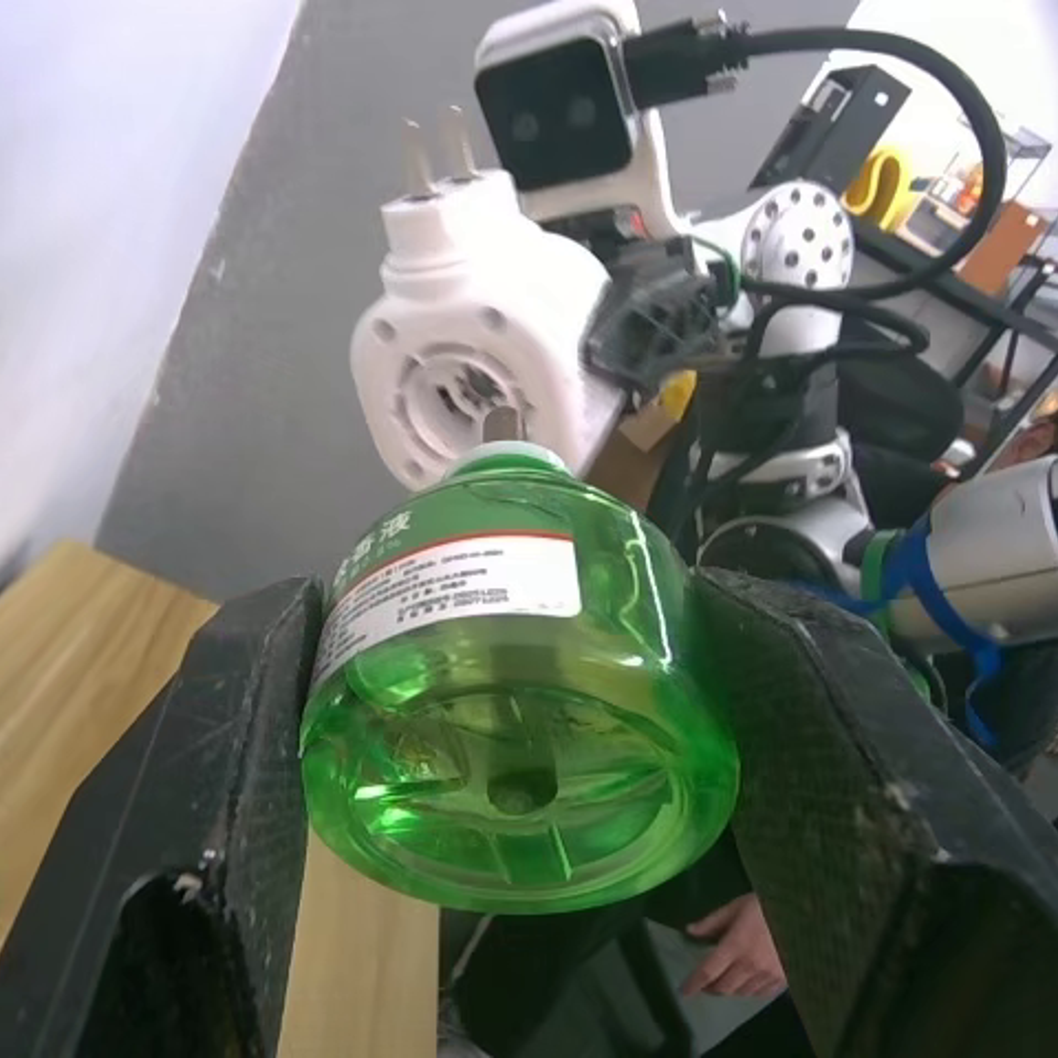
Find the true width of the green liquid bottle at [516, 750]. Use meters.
0.038 meters.
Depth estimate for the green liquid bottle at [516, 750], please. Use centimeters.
8.4 centimeters.
